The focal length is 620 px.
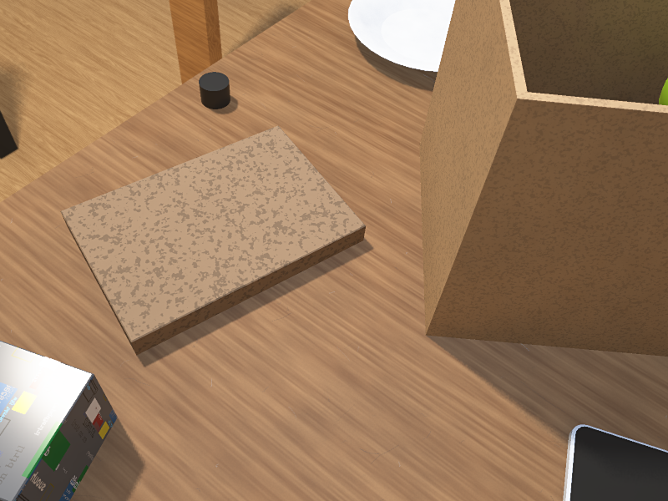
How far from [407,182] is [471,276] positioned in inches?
6.82

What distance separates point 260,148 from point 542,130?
11.34 inches

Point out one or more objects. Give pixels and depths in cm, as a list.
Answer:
- cylinder (215, 90): 57.0 cm
- box (210, 235): 47.2 cm

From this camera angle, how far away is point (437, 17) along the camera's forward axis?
27.45 inches

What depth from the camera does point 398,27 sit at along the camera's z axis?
2.229ft

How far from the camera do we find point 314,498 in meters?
0.382

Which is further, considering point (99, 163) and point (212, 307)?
point (99, 163)

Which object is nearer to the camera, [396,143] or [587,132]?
[587,132]

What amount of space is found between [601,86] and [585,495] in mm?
316

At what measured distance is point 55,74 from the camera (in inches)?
79.89

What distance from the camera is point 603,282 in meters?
0.390

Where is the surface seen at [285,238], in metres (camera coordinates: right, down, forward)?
(-0.037, -0.009, 0.475)

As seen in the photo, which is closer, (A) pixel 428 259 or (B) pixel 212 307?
(B) pixel 212 307

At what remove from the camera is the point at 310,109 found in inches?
23.44

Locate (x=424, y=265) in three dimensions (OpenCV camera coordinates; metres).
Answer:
(0.071, 0.012, 0.488)

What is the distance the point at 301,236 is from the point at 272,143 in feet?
0.343

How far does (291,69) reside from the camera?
2.066ft

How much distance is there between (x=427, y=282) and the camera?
470mm
